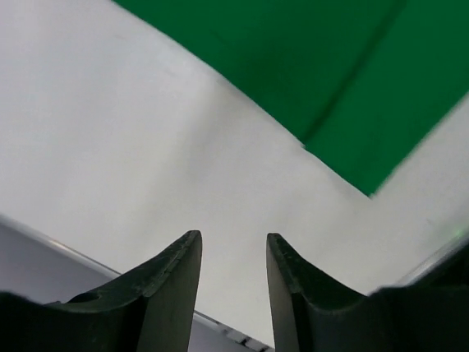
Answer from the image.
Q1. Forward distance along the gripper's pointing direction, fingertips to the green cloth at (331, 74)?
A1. 13.1 centimetres more.

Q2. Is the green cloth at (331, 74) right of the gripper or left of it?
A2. That's right.

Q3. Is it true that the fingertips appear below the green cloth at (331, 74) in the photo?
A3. Yes.

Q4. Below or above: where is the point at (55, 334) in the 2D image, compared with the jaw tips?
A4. The point at (55, 334) appears below the jaw tips in the 2D image.

